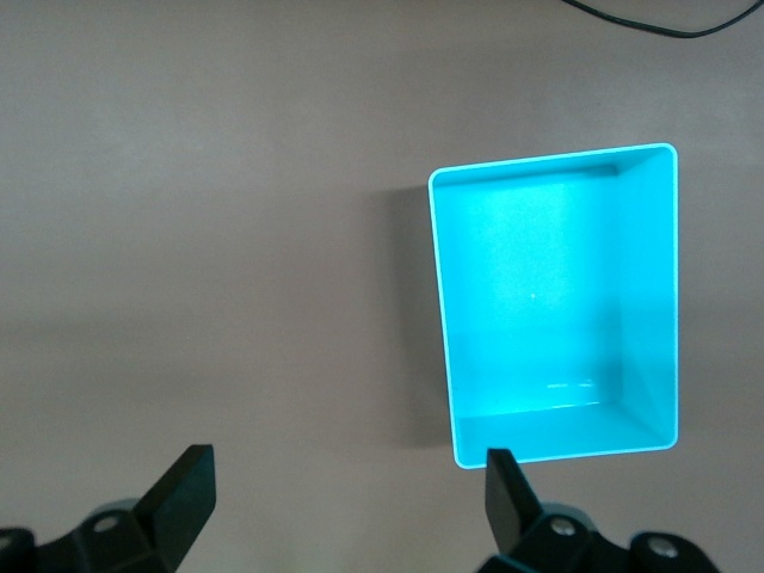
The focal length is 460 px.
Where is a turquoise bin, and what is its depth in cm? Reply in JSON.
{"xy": [555, 245], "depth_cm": 55.2}
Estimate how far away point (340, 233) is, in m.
0.553
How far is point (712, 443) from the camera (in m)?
0.584
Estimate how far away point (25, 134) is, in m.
0.543
